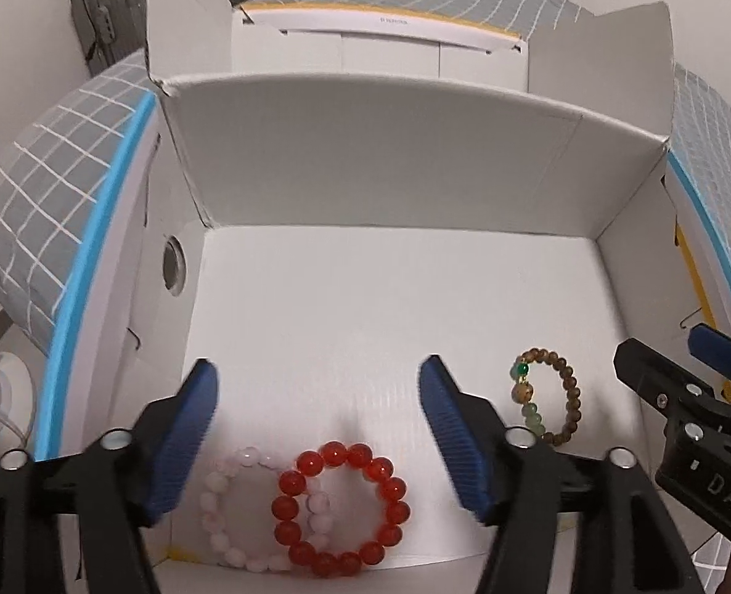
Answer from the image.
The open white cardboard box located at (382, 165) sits 21.4 centimeters from the camera.
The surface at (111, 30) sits 44.7 centimeters from the camera.
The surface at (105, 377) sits 11.2 centimeters from the camera.
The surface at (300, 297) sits 23.5 centimeters from the camera.
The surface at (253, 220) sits 24.8 centimeters from the camera.
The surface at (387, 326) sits 23.4 centimeters from the camera.
